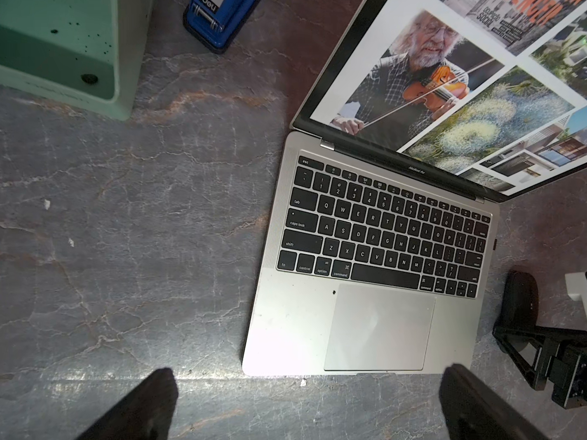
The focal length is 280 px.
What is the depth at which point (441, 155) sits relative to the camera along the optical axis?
0.275m

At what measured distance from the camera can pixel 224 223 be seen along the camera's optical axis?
0.815 ft

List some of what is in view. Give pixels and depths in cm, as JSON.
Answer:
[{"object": "tiny receiver", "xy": [494, 243], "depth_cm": 35.7}]

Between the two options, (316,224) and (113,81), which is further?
(316,224)

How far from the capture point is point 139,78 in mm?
221

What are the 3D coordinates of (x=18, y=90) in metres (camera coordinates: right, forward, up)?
(-0.184, 0.198, 0.082)

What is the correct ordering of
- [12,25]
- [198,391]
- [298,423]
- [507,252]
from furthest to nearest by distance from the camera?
[507,252] > [298,423] > [198,391] > [12,25]

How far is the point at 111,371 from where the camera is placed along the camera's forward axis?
227 mm

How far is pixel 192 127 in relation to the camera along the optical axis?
23.5cm

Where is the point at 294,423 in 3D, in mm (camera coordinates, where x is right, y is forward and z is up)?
(2, 283, -195)

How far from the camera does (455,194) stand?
1.068 ft

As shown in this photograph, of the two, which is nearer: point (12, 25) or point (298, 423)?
point (12, 25)

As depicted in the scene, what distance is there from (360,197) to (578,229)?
441 millimetres

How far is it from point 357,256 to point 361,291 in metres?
0.036

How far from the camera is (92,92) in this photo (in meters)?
0.208

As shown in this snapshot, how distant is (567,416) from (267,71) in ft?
2.344

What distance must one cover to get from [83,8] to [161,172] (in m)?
0.113

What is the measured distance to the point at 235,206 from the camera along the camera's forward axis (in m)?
0.250
